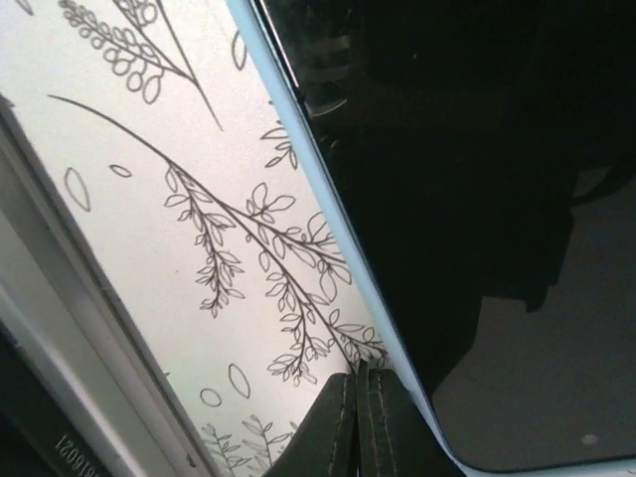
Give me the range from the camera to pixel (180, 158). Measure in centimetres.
8.1
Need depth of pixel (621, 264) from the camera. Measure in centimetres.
6.5
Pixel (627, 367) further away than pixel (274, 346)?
no
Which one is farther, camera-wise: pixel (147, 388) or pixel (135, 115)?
pixel (147, 388)
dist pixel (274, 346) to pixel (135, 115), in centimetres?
5.5
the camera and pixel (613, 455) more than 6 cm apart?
yes
